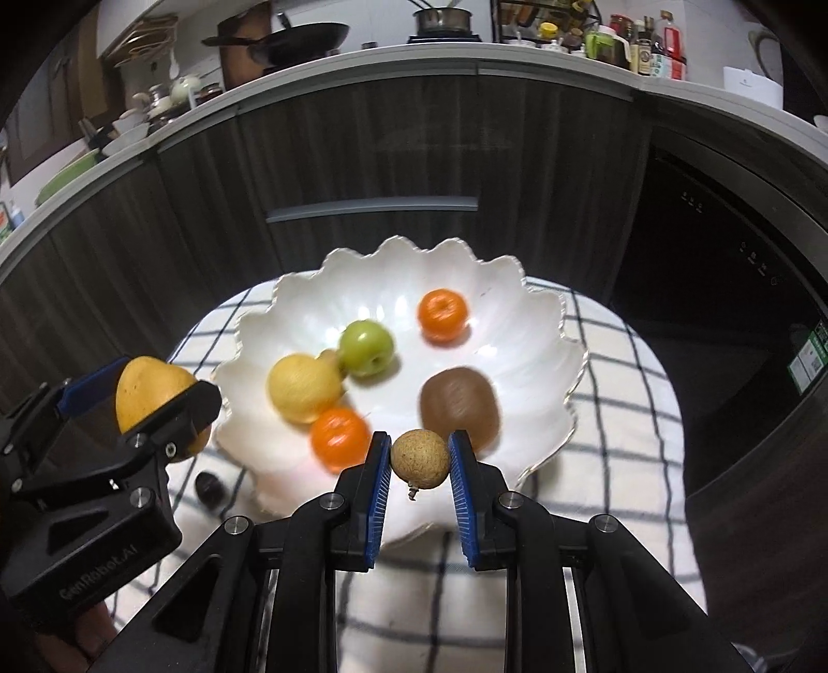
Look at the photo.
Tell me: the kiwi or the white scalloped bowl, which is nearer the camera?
The kiwi
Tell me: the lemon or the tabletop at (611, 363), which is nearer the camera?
The lemon
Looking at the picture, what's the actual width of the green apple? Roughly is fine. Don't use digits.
Five centimetres
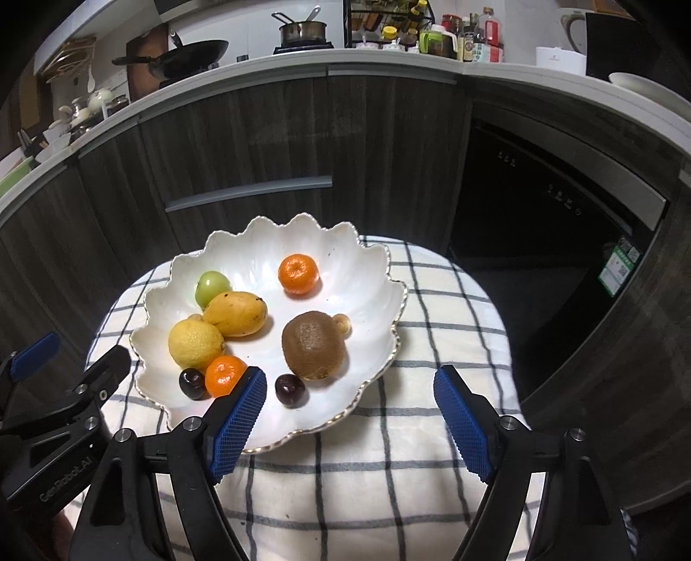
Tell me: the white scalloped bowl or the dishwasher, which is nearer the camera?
The white scalloped bowl
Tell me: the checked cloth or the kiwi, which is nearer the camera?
The kiwi
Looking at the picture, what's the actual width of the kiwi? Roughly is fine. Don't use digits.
Six centimetres
